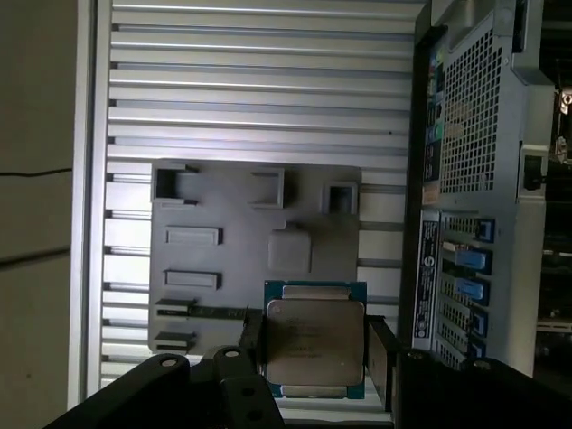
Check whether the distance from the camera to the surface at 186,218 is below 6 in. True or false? false
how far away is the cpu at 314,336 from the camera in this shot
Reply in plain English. Seen from the camera, the cpu at 314,336 lies at a depth of 6.1 in.
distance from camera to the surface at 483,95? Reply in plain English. The surface at 483,95 is at a depth of 9.7 in.
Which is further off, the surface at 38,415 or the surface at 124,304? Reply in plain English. Between the surface at 38,415 and the surface at 124,304, the one lying at greater depth is the surface at 38,415.
